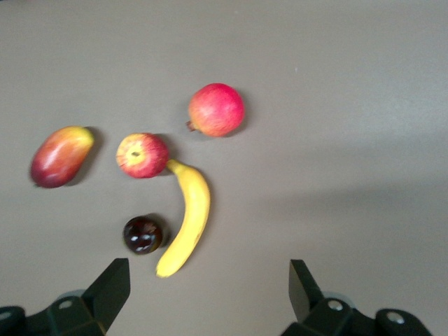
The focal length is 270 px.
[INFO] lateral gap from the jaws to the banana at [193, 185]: Left by 39 millimetres
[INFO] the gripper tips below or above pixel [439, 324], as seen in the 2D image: Above
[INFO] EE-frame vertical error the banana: Up by 18 millimetres
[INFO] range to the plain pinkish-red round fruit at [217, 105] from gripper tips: 250 millimetres
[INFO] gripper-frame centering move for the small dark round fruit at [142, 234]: Left by 117 millimetres and down by 55 millimetres
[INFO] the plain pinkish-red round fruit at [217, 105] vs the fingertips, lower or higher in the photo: Higher
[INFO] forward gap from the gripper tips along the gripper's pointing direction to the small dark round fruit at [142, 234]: 242 millimetres
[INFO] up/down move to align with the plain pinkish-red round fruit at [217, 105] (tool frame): Up by 132 millimetres
